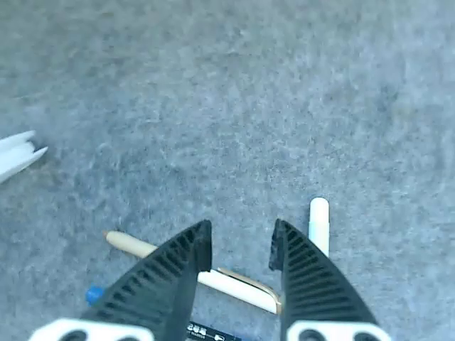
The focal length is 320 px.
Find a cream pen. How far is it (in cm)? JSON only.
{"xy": [131, 245], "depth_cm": 22.4}
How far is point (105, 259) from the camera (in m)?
0.23
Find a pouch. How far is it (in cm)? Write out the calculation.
Location: (18, 156)
Edge pixels: (6, 137), (25, 168)
Apparent size = sqrt((25 - 6)^2 + (168 - 137)^2) = 36 px
Actual size ≈ 2.5 cm
Depth = focal length * actual size / apparent size = 320 * 2.5 / 36 = 22.2 cm
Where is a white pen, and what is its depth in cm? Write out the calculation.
Location: (319, 221)
Edge pixels: (308, 227), (329, 227)
Apparent size = 329 - 308 = 21 px
Actual size ≈ 1.3 cm
Depth = focal length * actual size / apparent size = 320 * 1.3 / 21 = 19.8 cm
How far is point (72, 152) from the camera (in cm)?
24.3
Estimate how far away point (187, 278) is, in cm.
10.2
